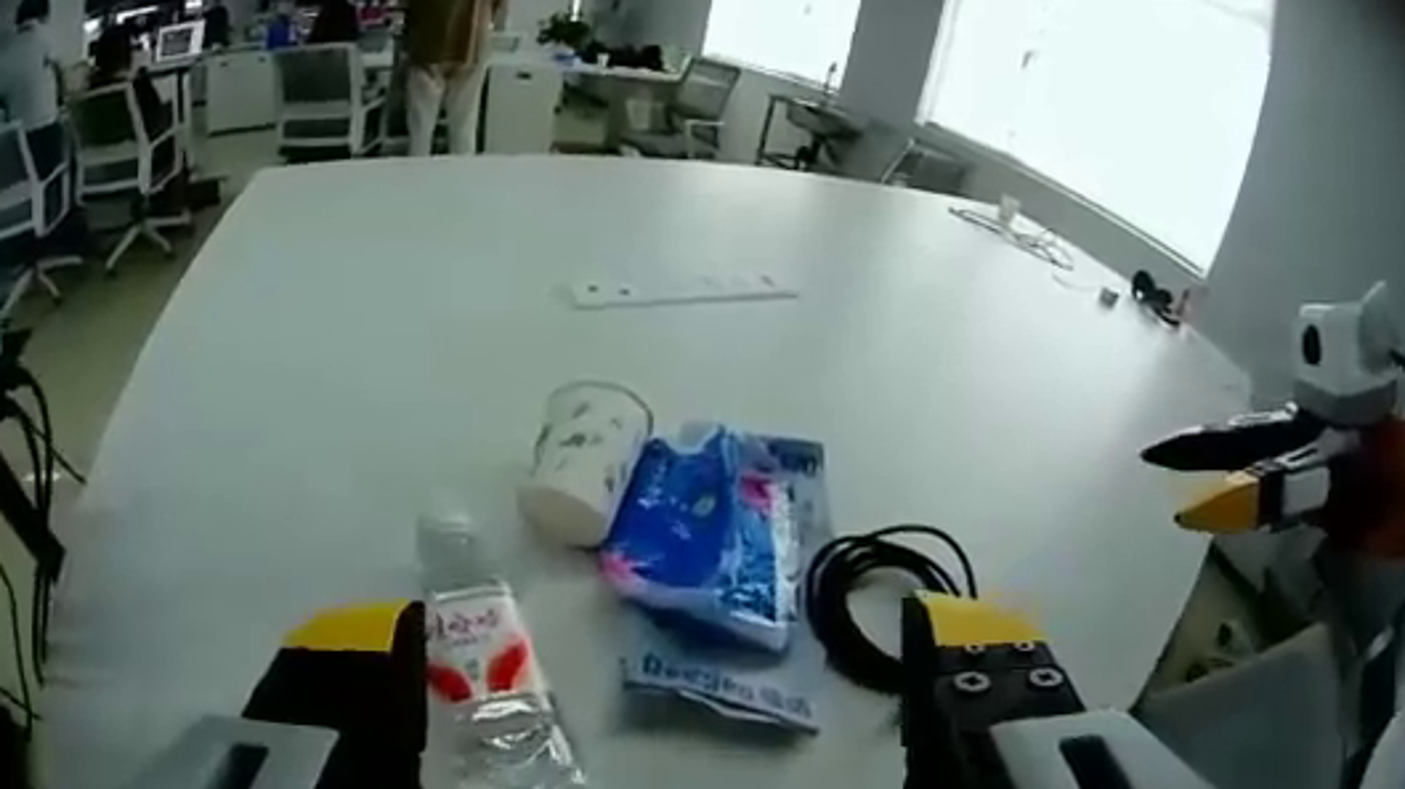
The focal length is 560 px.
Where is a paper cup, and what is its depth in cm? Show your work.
Location: (598, 423)
Edges: (560, 540), (609, 382)
Span in the image = sqrt((609 - 560)^2 + (540 - 382)^2) = 165 px
Actual span ≈ 9.5 cm
Depth = focal length * actual span / span in the image = 560 * 9.5 / 165 = 32.2 cm
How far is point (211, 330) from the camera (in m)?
0.395
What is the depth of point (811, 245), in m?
0.839
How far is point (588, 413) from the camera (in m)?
0.312
